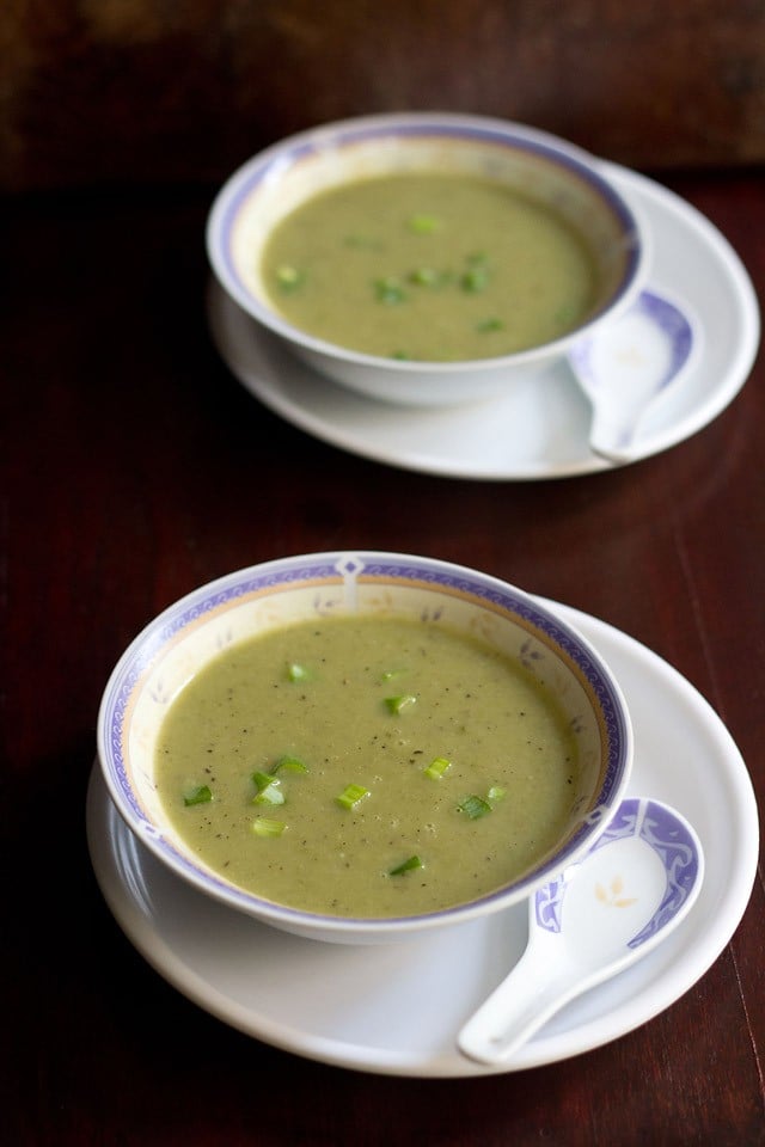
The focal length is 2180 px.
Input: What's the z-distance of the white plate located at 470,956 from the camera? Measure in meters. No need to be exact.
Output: 0.56 m
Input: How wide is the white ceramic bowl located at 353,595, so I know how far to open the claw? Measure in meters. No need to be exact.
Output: 0.14 m
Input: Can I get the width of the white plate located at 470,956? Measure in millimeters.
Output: 153 mm
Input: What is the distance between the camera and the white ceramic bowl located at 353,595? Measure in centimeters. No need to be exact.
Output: 62 cm
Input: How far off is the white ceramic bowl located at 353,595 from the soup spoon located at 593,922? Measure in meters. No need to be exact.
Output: 0.12 m
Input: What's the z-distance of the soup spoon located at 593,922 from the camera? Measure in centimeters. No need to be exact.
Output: 56 cm
